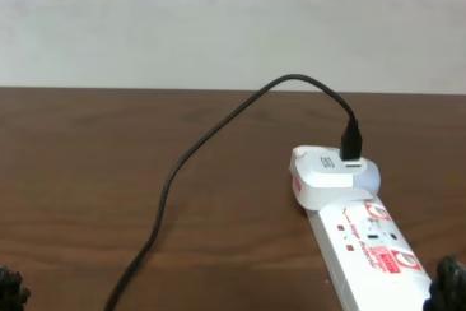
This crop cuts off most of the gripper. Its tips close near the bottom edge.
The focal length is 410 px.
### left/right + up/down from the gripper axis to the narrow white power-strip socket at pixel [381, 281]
It's 4.4 in right and 4.9 in down in the gripper's frame.

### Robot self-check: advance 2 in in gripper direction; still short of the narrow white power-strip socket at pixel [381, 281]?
Yes

